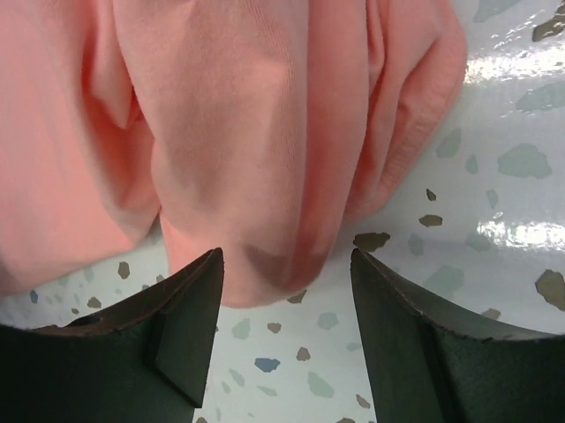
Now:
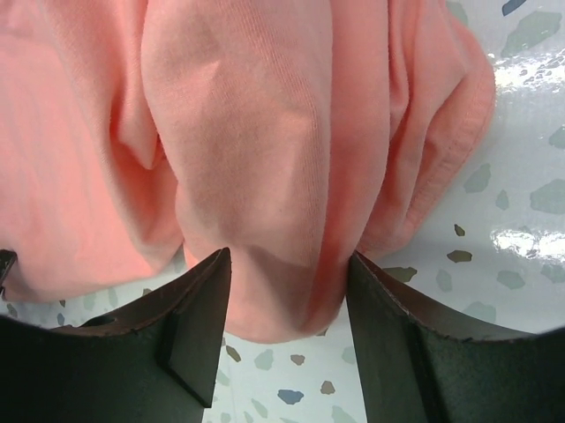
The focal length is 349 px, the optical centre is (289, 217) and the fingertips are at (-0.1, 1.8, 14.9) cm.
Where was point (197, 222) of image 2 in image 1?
[173, 182]
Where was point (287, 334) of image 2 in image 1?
[264, 302]
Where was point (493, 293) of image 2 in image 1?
[461, 257]
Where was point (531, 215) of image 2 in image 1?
[499, 179]
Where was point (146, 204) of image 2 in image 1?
[120, 167]
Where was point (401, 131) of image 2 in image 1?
[376, 92]
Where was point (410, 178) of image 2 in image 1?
[384, 141]
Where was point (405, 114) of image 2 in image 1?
[381, 74]
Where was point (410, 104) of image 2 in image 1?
[385, 64]
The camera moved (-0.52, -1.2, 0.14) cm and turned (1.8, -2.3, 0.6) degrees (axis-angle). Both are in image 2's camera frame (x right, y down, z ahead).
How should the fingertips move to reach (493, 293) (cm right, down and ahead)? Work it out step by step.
Match in image 1: (461, 257)
Lens distortion: small
Corrected for the turn = (461, 257) rotated by (-1.8, 2.3, -0.6) degrees = (480, 267)
Parallax in y = 267 - 293 = -26 px
Pixels from centre = 267 - 217 = 50 px
Depth = (focal length × move down - pixels from centre × move ahead) / parallax = (349 × (-1.2) - 50 × 0.14) / (-26) = (-418.8 - 7) / (-26) = -425.8 / (-26) = 16.4 cm
Right of the camera ≈ 9.7 cm
Down from the camera ≈ 3.7 cm
From the fingertips = (right, down, depth) - fingertips = (9.7, 3.7, 16.4) - (-0.1, 1.8, 14.9) = (9.8, 1.9, 1.5) cm
Between the fingers? no
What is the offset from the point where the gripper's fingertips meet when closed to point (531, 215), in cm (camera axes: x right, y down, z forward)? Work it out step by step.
Match in image 1: (499, 179)
Lens distortion: small
Corrected for the turn = (499, 179) rotated by (-1.8, 2.3, -0.6) degrees = (518, 187)
Parallax in y = 187 - 215 = -28 px
Pixels from centre = 187 - 217 = -30 px
Depth = (focal length × move down - pixels from centre × move ahead) / parallax = (349 × (-1.2) - (-30) × 0.14) / (-28) = (-418.8 - (-4.2)) / (-28) = -414.6 / (-28) = 14.8 cm
Right of the camera = (x - centre x) × depth / focal length = (531 - 289) × 14.8 / 349 = 10.3 cm
Down from the camera = (y - centre y) × depth / focal length = (215 - 217) × 14.8 / 349 = -0.1 cm
From the fingertips = (right, down, depth) - fingertips = (10.3, -0.1, 14.8) - (-0.1, 1.8, 14.9) = (10.4, -1.9, -0.1) cm
Between the fingers? no
